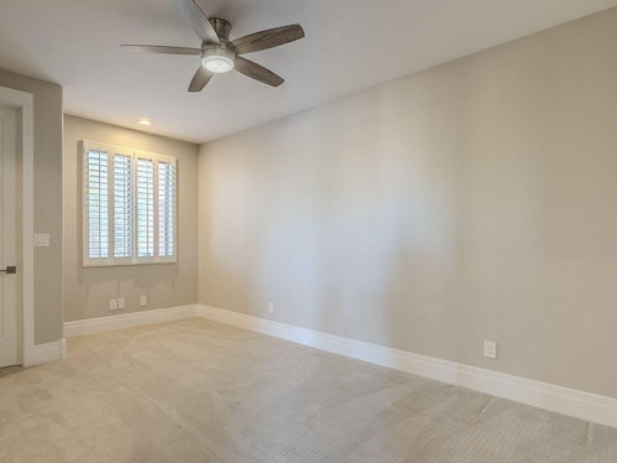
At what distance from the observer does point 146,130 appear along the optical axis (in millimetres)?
4720

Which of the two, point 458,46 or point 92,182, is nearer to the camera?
point 458,46

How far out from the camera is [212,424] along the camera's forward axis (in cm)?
222

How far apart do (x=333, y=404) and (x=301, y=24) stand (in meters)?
2.71

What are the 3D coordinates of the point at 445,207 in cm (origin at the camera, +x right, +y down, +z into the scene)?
(114, -20, 313)

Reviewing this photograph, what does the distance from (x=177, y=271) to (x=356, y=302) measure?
9.33 feet

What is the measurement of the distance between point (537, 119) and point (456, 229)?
0.95 m

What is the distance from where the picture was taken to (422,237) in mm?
3246

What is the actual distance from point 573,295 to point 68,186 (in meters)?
5.04

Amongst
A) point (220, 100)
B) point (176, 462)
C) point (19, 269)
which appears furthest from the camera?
point (220, 100)

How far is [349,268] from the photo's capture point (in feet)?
12.2

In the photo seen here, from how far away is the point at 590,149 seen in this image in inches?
101

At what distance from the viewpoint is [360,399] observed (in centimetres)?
269

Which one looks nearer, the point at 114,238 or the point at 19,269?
the point at 19,269

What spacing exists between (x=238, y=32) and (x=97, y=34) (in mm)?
1032

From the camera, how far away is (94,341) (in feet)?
12.8

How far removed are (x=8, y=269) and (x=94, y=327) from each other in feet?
4.81

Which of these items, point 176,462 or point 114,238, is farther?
point 114,238

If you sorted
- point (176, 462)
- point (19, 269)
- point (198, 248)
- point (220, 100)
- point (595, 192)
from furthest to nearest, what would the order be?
point (198, 248) → point (220, 100) → point (19, 269) → point (595, 192) → point (176, 462)

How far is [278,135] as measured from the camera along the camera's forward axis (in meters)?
4.41

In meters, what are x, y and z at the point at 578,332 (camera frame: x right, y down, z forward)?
(1.81, 0.69, 2.57)

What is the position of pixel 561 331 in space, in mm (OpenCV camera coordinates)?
(1738, 693, 2624)

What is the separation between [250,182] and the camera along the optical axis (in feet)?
15.5
